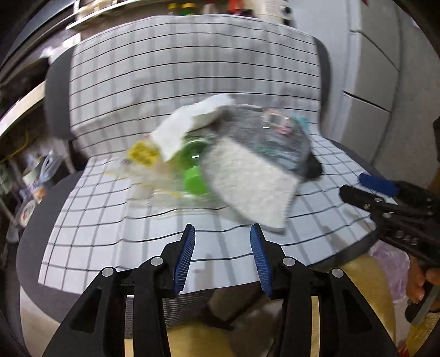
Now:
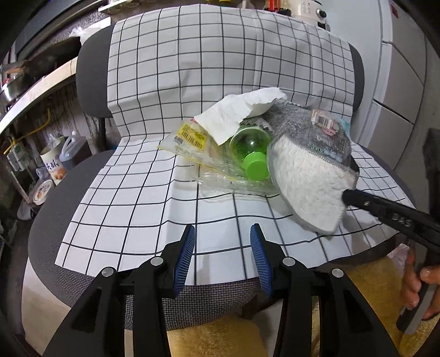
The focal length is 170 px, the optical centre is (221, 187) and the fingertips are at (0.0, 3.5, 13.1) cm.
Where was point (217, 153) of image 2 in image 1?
[168, 169]
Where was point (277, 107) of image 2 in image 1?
[227, 114]
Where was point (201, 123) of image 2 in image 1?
[155, 139]
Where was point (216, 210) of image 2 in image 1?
[164, 226]
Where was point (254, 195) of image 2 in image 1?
[201, 208]
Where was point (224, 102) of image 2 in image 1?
[174, 115]
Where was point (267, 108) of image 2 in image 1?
[212, 118]
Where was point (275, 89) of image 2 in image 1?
[221, 96]
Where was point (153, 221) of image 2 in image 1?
[111, 240]
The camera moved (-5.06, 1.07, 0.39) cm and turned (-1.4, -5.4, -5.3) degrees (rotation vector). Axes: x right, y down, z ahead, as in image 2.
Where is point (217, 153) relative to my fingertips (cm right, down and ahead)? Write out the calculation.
Same point in image 1: (168, 169)
Lens distortion: too large to triangulate
Depth by eye ≈ 25.8 cm
Right of the camera = (x − centre x) × depth ÷ focal length = (217 − 221) × 25.8 ÷ 170 = -0.6 cm
Down from the camera = (y − centre y) × depth ÷ focal length = (153 − 187) × 25.8 ÷ 170 = -5.2 cm
Offset = (right, down, depth) − fingertips = (-0.6, -5.2, 25.8) − (0.0, 3.5, 13.1) = (-0.6, -8.7, 12.7) cm
Between the fingers? no
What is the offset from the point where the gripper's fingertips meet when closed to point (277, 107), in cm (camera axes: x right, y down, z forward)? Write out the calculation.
Same point in image 1: (227, 114)
Lens distortion: too large to triangulate
Depth by eye ≈ 28.1 cm
Right of the camera ≈ 10.4 cm
Down from the camera ≈ -14.9 cm
Offset = (right, down, depth) − fingertips = (10.4, -14.9, 28.1) − (0.0, 3.5, 13.1) = (10.4, -18.4, 15.0) cm
Between the fingers? no
